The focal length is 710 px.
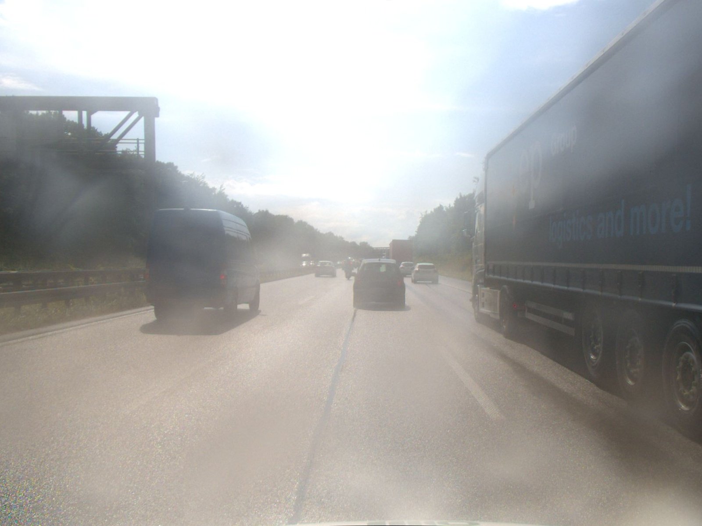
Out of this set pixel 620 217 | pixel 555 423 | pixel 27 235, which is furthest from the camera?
pixel 27 235

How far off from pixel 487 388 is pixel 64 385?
5244 millimetres

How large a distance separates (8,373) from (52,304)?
9.59 meters

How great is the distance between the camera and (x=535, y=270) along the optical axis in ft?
39.8

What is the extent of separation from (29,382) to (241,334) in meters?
6.33

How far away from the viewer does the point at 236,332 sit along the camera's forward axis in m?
15.6

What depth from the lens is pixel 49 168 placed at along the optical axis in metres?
30.0

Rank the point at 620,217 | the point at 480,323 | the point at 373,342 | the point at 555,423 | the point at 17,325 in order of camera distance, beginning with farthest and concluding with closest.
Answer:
the point at 480,323 > the point at 17,325 > the point at 373,342 > the point at 620,217 > the point at 555,423

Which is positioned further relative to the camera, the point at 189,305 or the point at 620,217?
the point at 189,305

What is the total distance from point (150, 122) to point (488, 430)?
26281 mm

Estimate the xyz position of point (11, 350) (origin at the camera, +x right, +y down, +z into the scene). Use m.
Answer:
(-5.73, 1.41, 12.30)

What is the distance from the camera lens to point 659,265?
265 inches

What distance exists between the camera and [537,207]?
38.6 feet

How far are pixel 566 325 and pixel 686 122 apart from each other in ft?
17.5

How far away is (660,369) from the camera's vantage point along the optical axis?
7.07 m

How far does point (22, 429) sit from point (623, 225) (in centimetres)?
644

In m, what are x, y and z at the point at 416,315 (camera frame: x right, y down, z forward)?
(1.87, 1.44, 20.27)

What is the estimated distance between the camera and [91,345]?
12878mm

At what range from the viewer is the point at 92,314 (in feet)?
62.2

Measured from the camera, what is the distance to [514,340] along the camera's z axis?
14.0 m

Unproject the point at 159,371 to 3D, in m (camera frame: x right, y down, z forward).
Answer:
(-2.63, 1.43, 9.91)

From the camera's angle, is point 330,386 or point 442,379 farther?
point 442,379
